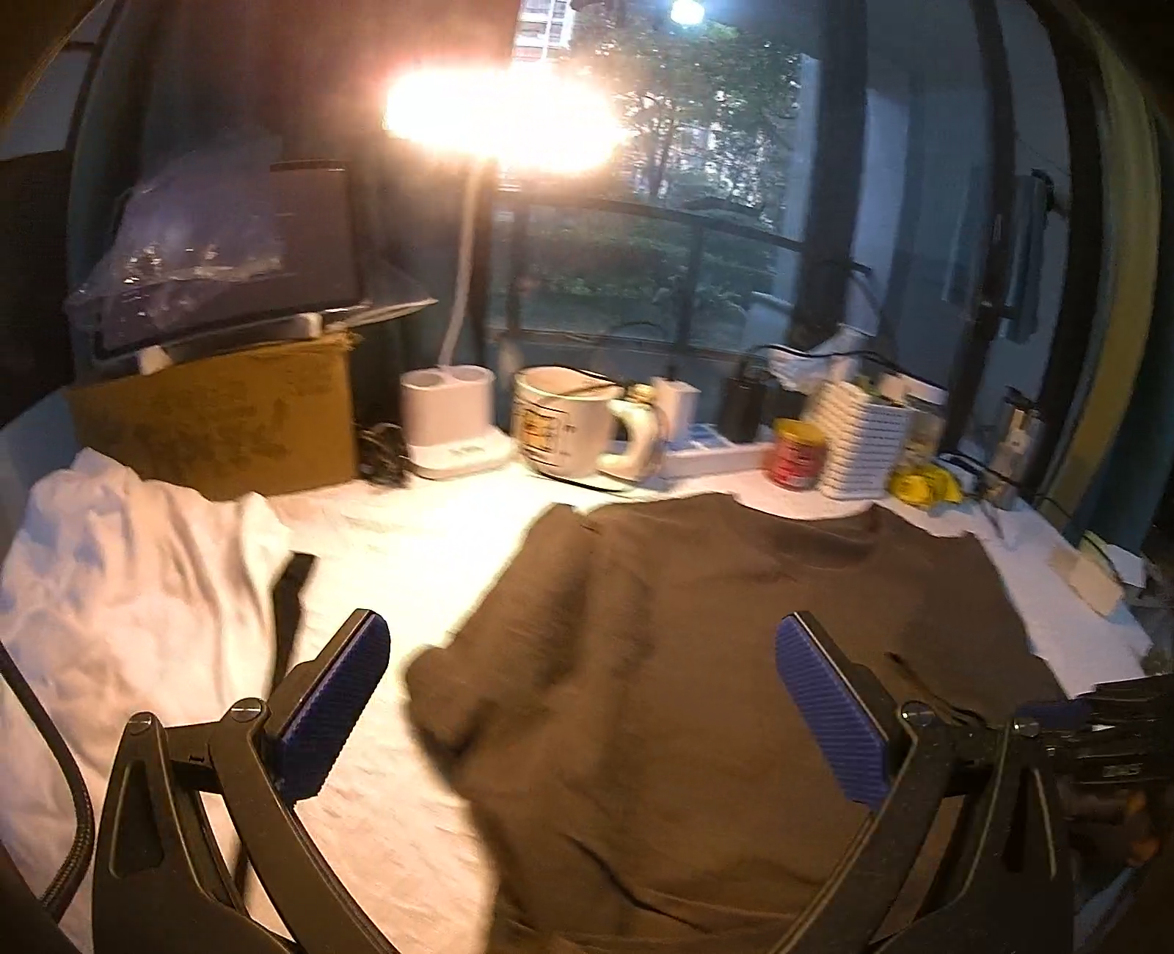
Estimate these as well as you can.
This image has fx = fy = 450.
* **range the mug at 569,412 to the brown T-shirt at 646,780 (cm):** 29.3
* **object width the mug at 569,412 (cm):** 13.3
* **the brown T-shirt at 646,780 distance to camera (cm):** 17.4
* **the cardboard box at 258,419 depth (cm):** 28.1
